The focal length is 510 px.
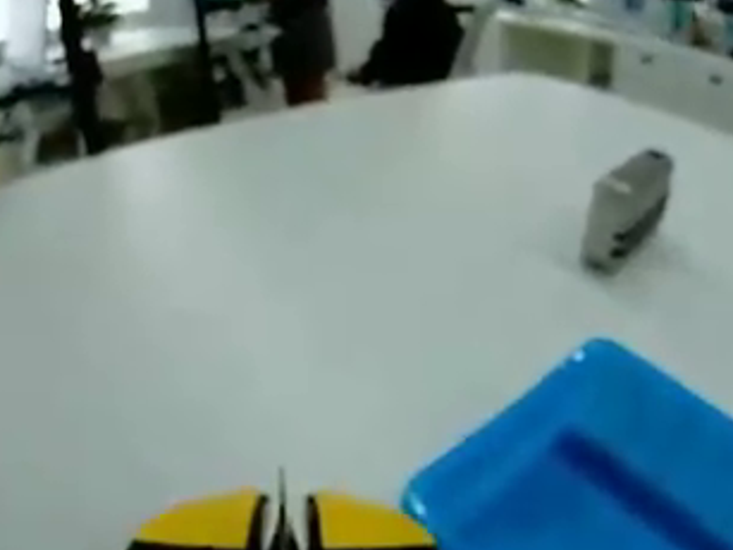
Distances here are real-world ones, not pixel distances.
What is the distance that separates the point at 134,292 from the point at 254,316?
0.093 m

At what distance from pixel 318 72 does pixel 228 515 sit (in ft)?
8.116

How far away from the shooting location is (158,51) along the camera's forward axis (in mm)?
1669

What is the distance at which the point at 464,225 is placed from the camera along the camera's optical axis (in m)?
0.415

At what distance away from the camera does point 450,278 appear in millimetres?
349

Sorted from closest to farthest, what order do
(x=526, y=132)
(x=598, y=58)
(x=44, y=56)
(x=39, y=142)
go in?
(x=44, y=56) < (x=526, y=132) < (x=39, y=142) < (x=598, y=58)

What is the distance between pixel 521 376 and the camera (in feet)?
0.883

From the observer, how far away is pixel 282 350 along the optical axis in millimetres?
284

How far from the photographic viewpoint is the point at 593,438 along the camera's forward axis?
8.44 inches

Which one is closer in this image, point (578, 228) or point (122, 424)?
point (122, 424)

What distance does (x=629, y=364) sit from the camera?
19.7 centimetres

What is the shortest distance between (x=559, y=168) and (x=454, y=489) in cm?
44.7

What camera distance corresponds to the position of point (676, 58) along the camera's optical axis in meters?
1.952

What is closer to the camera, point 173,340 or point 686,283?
point 173,340

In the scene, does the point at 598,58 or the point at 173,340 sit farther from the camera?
the point at 598,58

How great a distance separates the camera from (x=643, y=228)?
360 mm

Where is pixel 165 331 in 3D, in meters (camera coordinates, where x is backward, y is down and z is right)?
(-0.294, 0.036, -0.123)

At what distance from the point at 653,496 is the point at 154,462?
0.765 ft

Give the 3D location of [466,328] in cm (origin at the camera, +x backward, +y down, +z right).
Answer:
(-30.4, 3.3, 6.2)

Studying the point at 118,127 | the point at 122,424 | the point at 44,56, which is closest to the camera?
the point at 122,424

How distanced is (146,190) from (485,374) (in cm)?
38.7

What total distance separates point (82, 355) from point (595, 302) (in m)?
0.337

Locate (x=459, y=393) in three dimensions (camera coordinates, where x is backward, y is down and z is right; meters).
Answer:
(-0.259, 0.062, 0.050)
